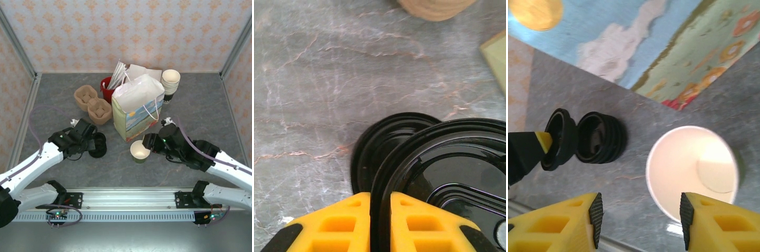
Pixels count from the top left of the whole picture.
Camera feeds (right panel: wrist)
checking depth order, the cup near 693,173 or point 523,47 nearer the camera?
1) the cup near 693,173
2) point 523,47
1)
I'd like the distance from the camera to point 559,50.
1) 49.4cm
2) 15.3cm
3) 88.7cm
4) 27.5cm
2)
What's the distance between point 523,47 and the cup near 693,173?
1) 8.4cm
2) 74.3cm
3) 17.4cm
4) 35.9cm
2)
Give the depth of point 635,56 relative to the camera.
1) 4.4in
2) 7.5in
2)
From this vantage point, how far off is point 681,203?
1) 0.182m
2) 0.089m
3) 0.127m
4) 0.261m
2)
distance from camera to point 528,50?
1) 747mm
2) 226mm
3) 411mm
1)
